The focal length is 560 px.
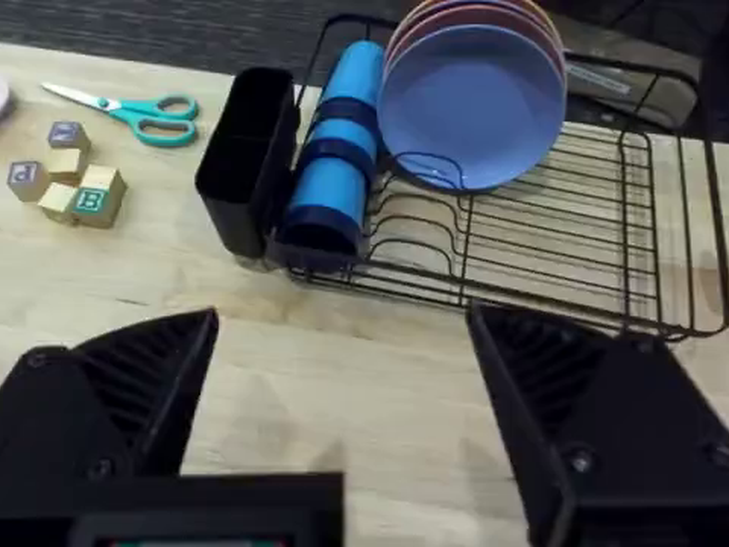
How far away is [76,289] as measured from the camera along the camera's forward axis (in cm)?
53.6

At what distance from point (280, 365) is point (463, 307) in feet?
0.62

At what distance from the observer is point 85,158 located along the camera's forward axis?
1.932ft

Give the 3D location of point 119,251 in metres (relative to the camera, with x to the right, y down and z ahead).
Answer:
(-0.252, -0.023, 0.558)

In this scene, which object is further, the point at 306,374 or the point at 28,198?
the point at 28,198

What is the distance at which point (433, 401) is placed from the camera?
512mm

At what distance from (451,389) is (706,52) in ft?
6.77

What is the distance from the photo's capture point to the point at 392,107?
556 millimetres

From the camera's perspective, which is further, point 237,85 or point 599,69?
point 599,69

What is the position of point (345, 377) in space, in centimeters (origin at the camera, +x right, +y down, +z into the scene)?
(-1.8, 9.6, 51.6)

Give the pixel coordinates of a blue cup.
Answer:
(336, 145)

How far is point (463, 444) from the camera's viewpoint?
49.7 cm

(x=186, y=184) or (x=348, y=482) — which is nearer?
(x=348, y=482)

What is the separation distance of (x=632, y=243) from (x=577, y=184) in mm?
88

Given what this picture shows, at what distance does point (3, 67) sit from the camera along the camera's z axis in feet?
2.17

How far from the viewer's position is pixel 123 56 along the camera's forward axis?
6.209 feet

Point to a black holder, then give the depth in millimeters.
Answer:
[240,160], 512 millimeters

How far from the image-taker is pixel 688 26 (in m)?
2.07

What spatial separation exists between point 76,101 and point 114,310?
0.929 ft

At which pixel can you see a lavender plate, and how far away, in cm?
[473, 99], 54.3 cm
